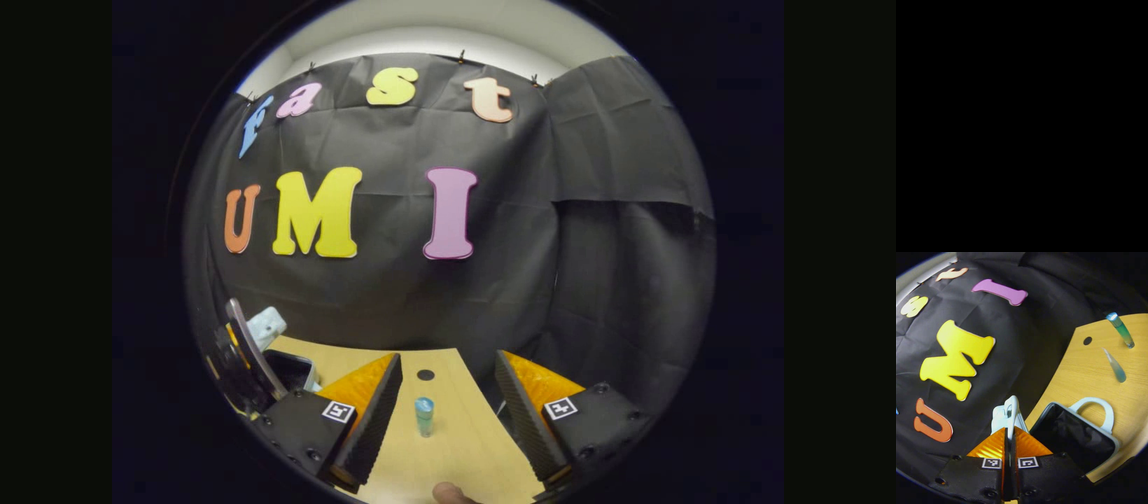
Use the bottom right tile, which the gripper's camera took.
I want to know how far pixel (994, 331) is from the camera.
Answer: About 40.3 centimetres.
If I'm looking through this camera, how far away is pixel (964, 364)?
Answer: About 39.5 centimetres.
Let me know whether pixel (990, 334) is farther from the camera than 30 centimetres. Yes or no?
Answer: Yes.
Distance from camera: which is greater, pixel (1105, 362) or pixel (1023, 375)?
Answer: Pixel (1023, 375).
